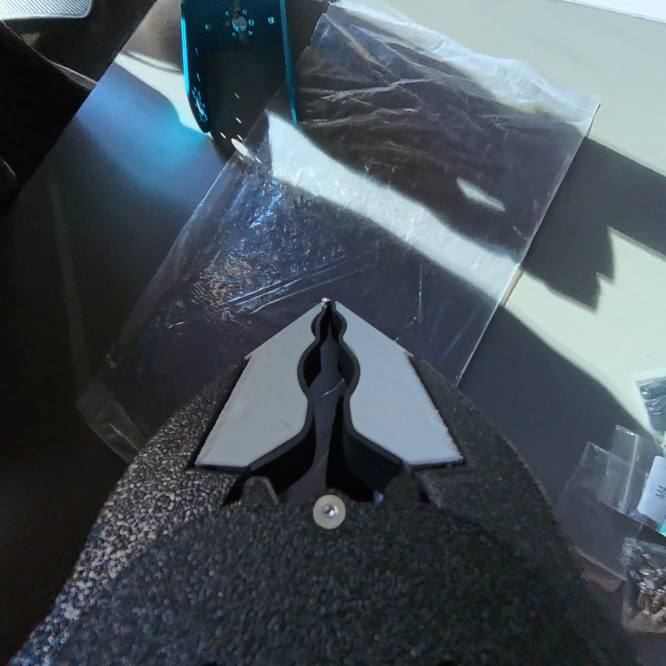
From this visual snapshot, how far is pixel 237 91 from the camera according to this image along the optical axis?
175mm

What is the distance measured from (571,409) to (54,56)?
0.641 m

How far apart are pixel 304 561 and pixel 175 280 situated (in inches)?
6.23

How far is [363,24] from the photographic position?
178 millimetres

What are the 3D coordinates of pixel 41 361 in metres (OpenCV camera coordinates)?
(-0.162, 0.016, 0.155)

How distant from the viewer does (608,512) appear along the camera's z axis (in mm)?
140

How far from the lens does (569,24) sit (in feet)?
0.573

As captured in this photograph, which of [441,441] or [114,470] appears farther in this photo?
[114,470]

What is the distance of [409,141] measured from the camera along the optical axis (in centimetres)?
16.8

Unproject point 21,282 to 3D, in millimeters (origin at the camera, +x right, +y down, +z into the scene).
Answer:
(-180, -29, 161)

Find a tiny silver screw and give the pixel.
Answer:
(325, 299)

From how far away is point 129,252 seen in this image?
0.163m

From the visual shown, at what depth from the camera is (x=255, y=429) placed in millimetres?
71

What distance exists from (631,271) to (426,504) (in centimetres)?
19.0

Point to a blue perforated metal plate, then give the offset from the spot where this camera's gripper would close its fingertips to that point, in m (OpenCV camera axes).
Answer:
(234, 65), offset (-0.062, -0.154, 0.024)

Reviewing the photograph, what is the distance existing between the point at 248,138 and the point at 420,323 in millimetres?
152

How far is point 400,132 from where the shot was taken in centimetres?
16.9

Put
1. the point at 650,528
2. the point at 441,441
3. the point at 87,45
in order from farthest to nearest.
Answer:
the point at 87,45 → the point at 650,528 → the point at 441,441

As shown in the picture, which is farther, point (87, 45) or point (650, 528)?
point (87, 45)
